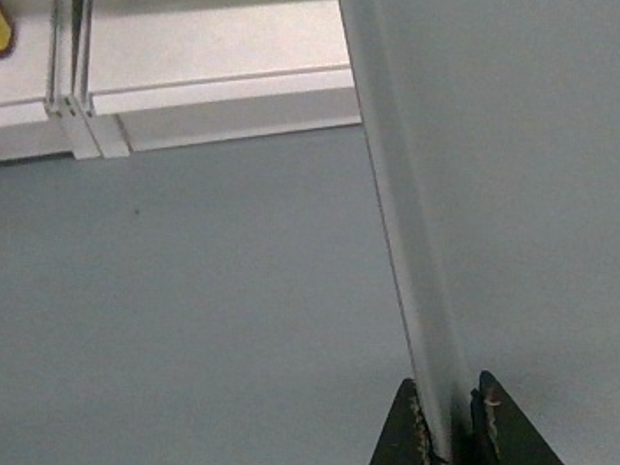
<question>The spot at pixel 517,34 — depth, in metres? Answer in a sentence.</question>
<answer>The spot at pixel 517,34 lies at roughly 0.137 metres from the camera.</answer>
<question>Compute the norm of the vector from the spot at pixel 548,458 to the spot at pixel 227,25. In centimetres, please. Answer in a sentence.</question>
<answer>The straight-line distance between the spot at pixel 548,458 and the spot at pixel 227,25 is 107.1 centimetres.</answer>
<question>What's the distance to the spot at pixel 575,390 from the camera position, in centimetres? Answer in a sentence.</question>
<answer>The z-distance from the camera to the spot at pixel 575,390 is 10.1 centimetres.</answer>
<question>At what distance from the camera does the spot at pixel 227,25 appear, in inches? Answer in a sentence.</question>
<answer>The camera is separated from the spot at pixel 227,25 by 42.6 inches.</answer>
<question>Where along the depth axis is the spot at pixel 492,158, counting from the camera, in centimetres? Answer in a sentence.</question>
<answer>The z-distance from the camera to the spot at pixel 492,158 is 12.3 centimetres.</answer>
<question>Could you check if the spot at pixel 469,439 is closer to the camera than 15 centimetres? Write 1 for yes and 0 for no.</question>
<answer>1</answer>
